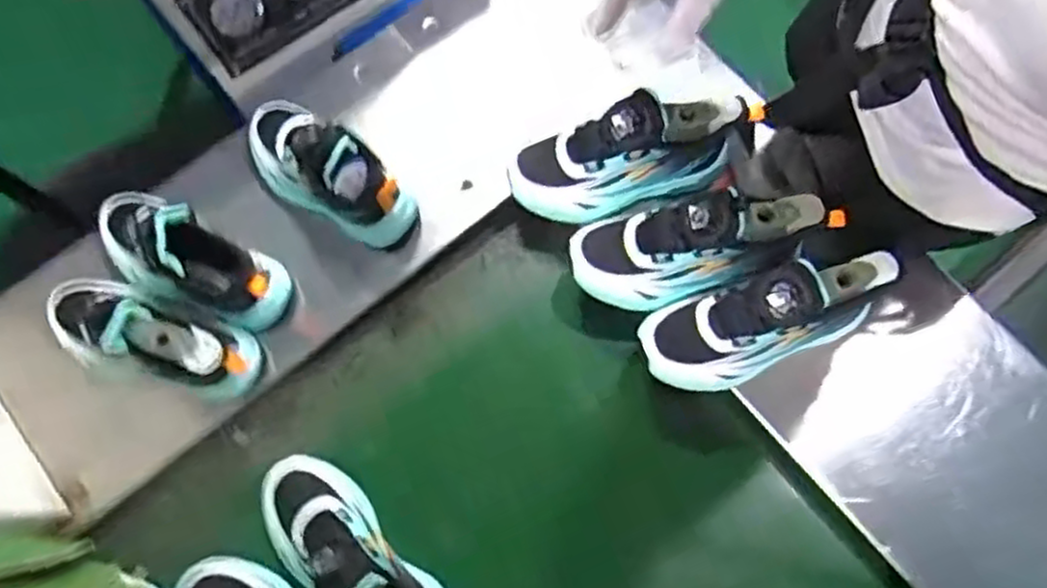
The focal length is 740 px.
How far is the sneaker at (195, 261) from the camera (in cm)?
68.1
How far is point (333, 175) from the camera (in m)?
0.67
